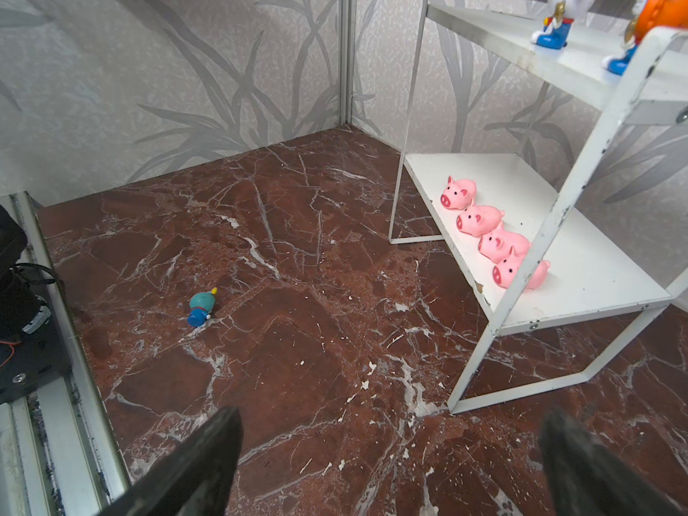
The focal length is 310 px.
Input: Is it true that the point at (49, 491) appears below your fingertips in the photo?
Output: Yes.
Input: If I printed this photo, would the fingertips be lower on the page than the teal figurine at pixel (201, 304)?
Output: Yes.
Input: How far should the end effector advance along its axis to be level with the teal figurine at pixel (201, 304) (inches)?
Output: Roughly 10.6 in ahead of the tips.
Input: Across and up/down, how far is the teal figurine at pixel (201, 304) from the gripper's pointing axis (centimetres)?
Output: Move the gripper 23.8 cm left and 16.0 cm down.
